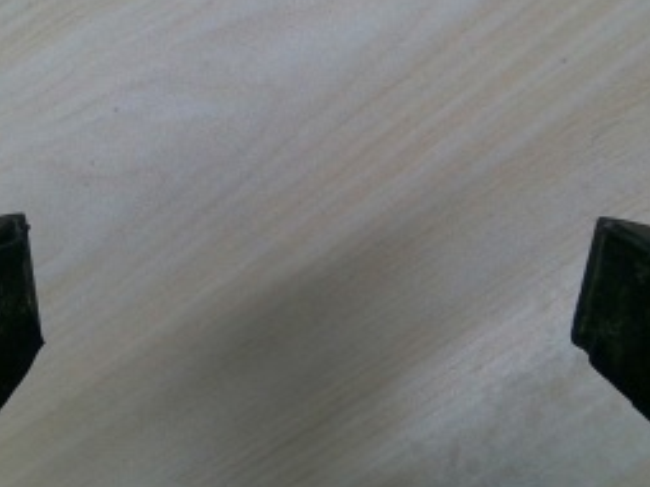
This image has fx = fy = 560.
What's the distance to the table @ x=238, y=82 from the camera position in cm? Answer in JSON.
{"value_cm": 14.7}

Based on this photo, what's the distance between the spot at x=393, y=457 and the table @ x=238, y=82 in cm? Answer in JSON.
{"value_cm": 10.6}

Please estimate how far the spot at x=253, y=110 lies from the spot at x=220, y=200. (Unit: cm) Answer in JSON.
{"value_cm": 2.6}

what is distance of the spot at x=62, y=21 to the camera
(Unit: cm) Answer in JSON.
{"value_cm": 14.6}

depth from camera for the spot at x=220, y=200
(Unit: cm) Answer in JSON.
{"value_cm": 14.5}

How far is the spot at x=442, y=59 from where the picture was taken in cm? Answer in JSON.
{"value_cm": 15.1}

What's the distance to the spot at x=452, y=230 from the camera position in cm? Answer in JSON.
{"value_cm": 14.8}

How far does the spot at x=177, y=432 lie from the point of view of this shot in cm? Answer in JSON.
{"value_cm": 14.1}

